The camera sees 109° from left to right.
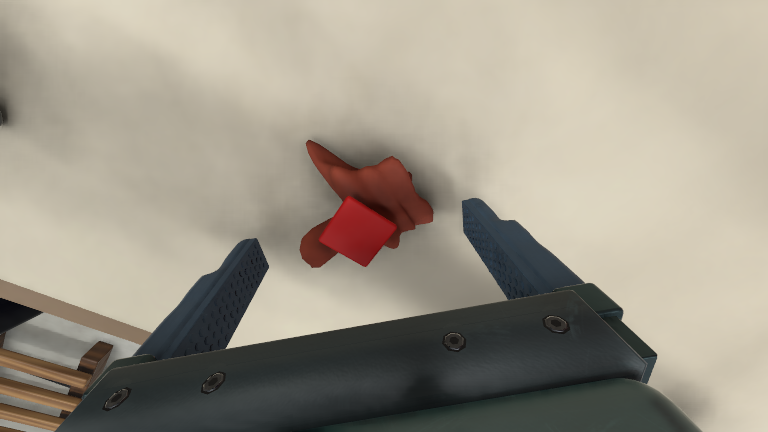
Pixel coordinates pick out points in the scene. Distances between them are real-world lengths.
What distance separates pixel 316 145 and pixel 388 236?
0.210ft

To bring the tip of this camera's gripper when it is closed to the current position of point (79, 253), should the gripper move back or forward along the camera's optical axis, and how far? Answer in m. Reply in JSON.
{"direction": "forward", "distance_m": 0.019}

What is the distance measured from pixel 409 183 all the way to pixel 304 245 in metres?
0.058

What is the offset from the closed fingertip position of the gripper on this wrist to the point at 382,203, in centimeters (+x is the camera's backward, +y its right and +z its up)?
(1.4, 1.1, 1.6)

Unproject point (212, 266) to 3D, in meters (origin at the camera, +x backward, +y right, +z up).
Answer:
(-0.181, -0.112, -0.033)

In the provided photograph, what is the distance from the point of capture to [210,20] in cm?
12.5

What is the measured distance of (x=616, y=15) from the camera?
0.438ft

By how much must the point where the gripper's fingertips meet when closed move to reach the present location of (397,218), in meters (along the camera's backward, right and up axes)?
(0.011, 0.019, 0.009)

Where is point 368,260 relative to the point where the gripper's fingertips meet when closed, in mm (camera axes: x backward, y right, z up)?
(25, 5, -10)

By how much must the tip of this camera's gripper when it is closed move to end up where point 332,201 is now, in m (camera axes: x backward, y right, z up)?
(-0.014, -0.019, 0.019)

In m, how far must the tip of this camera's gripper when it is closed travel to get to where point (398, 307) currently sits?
0.082

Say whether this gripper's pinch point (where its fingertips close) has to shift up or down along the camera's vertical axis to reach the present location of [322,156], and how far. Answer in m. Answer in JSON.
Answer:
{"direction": "up", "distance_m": 0.041}

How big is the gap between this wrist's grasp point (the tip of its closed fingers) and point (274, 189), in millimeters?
59

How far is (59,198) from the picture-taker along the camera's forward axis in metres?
0.156

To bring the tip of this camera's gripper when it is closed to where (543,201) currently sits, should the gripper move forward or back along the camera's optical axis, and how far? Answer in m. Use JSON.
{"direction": "forward", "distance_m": 0.023}

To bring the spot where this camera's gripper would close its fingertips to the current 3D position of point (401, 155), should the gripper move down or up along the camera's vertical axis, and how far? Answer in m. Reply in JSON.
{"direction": "up", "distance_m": 0.045}

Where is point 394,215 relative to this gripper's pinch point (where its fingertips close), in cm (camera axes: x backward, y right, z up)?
(1.2, 1.7, 1.0)

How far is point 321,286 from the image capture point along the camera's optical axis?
193 mm

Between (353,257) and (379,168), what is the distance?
0.043m

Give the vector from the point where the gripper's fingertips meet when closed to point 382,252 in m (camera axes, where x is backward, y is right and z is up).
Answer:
(-0.032, 0.011, -0.014)
